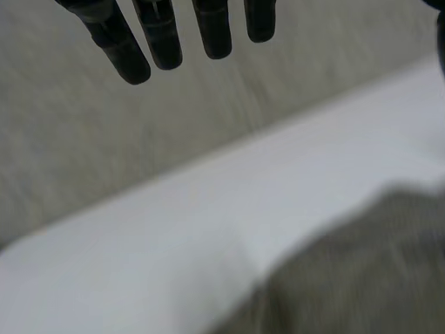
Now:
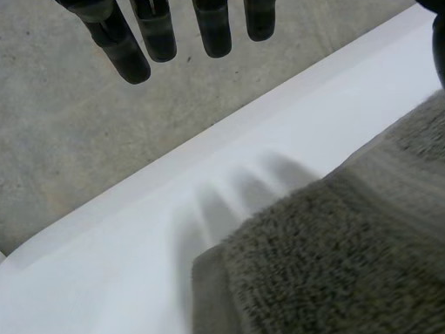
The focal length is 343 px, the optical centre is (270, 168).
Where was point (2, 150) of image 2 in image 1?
out of view
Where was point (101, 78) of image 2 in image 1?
[68, 123]
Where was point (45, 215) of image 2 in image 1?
[20, 215]
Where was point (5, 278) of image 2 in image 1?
out of view
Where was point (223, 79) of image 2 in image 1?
[161, 127]
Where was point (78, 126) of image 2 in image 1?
[49, 155]
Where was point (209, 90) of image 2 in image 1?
[150, 134]
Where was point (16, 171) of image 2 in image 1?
out of view
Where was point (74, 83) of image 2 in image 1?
[47, 126]
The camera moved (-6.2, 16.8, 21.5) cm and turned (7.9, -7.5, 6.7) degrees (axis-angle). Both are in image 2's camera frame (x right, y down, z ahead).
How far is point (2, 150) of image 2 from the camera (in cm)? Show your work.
In image 1: out of view, so can't triangulate
Depth by eye ≈ 44.3 cm
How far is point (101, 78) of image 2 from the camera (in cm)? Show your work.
In image 1: (68, 123)
Lens distortion: small
Without the rotation = (68, 123) rotated by (-7.9, 7.5, -6.7) degrees = (124, 192)
Shift in y = 192 − 78 = 114 px
Pixels from centre = 192 − 168 = 24 px
Depth = (focal length × move down − pixels from centre × move ahead) / shift = (343 × 16.8 − 24 × 21.5) / 114 = (5762.4 − 516) / 114 = 5246.4 / 114 = 46.0 cm
